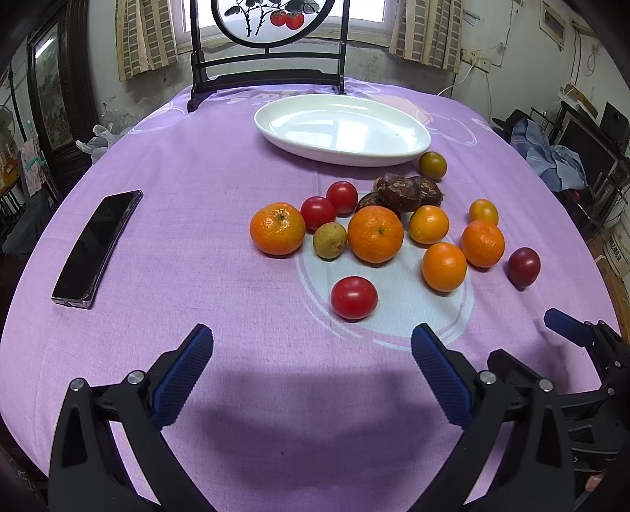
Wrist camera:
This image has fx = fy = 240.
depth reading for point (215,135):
0.32 meters.
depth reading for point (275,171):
0.26 meters.
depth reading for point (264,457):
0.11 meters.
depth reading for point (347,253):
0.20 meters.
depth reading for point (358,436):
0.11 meters.
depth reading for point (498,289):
0.18 meters.
